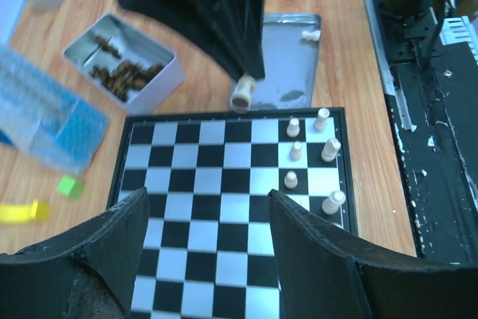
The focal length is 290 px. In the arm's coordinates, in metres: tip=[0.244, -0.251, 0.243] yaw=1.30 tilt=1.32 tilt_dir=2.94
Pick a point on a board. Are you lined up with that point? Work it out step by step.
Board: pixel (209, 161)
Spot straight below the gripper: (255, 249)
Offset right in the image ~ -0.055 m
Offset up in the image ~ 0.116 m
Image right, in the arm's axes = (cos(yaw), sin(yaw)) = (cos(1.30), sin(1.30)) = (0.267, 0.964)
Image up, in the arm's axes = (-sin(yaw), cos(yaw)) = (-0.964, 0.267)
Move = offset right * image right + offset up * image up = -0.055 * (0.267, 0.964) + 0.116 * (-0.964, 0.267) = (-0.127, -0.022) m
Goal = tip + move = (0.244, -0.251) + (-0.127, -0.022) = (0.117, -0.273) m
Distance to move = sqrt((-0.127)**2 + (-0.022)**2) = 0.129 m
Lined up (within 0.02 m)? 0.129 >= 0.02, so no
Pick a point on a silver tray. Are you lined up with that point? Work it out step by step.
Silver tray: pixel (283, 91)
Spot straight below the gripper: (255, 249)
Offset right in the image ~ 0.054 m
Offset up in the image ~ 0.229 m
Image right, in the arm's axes = (cos(yaw), sin(yaw)) = (cos(1.30), sin(1.30)) = (0.267, 0.964)
Image up, in the arm's axes = (-sin(yaw), cos(yaw)) = (-0.964, 0.267)
Move = offset right * image right + offset up * image up = 0.054 * (0.267, 0.964) + 0.229 * (-0.964, 0.267) = (-0.206, 0.113) m
Goal = tip + move = (0.244, -0.251) + (-0.206, 0.113) = (0.038, -0.138) m
Distance to move = sqrt((-0.206)**2 + 0.113**2) = 0.235 m
Lined up (within 0.02 m)? 0.235 >= 0.02, so no
